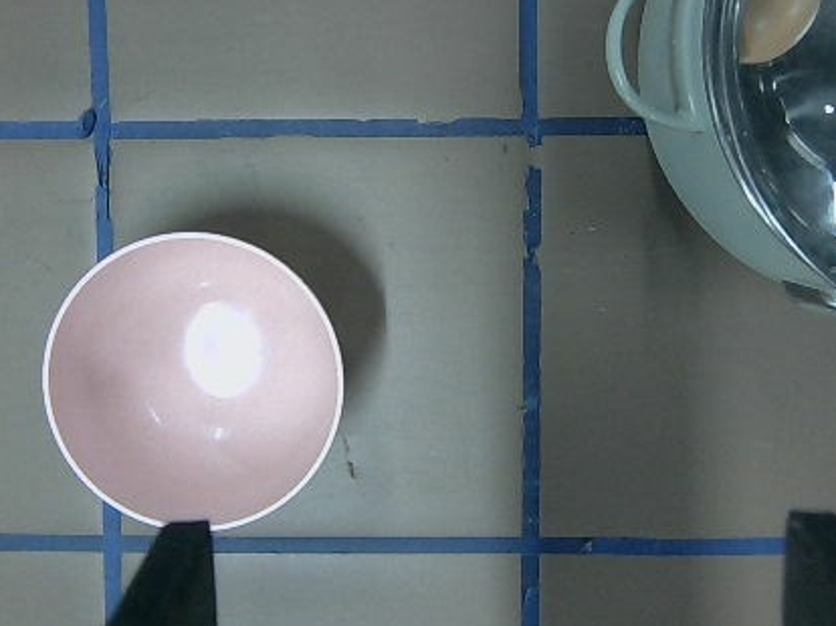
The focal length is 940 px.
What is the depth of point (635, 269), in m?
0.52
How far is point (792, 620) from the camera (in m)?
0.14
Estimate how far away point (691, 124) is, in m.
0.40
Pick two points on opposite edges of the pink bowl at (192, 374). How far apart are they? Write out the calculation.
Actual size ≈ 14.6 cm
Opposite edges: (45, 370), (341, 389)
Apparent size = sqrt((341 - 45)^2 + (389 - 370)^2) = 297 px
